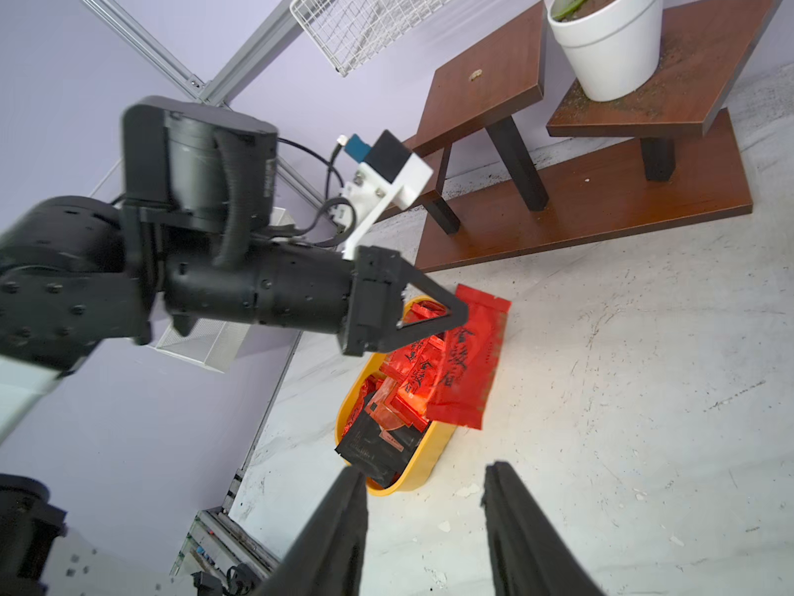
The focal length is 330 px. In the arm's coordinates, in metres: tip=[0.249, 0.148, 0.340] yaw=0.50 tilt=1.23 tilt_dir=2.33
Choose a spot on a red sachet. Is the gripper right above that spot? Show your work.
Red sachet: pixel (456, 404)
Spot straight below the gripper: (630, 553)
Error right in the picture ≈ -0.072 m
Error up in the picture ≈ 0.086 m
Picture right, in the arm's axes = (cos(yaw), sin(yaw)) = (cos(0.50), sin(0.50)) = (0.878, 0.479)
Picture up, in the arm's axes = (-sin(yaw), cos(yaw)) = (-0.479, 0.878)
Move = error right · picture right + error up · picture up = -0.072 · (0.878, 0.479) + 0.086 · (-0.479, 0.878) = (-0.104, 0.041) m
Goal = tip + move = (0.249, 0.148) + (-0.104, 0.041) = (0.145, 0.189) m
Distance to move = √((-0.104)² + 0.041²) = 0.112 m
Lined up (within 0.02 m)? 0.112 ≥ 0.02, so no
